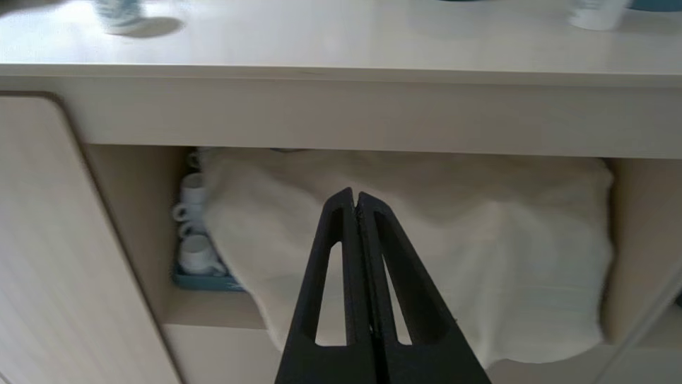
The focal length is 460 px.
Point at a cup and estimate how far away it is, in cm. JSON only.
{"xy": [197, 258], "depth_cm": 86.0}
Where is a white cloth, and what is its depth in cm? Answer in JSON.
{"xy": [502, 216], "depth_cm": 73.7}
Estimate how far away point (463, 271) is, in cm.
77.2
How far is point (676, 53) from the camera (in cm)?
49.2
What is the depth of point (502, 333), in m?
0.79
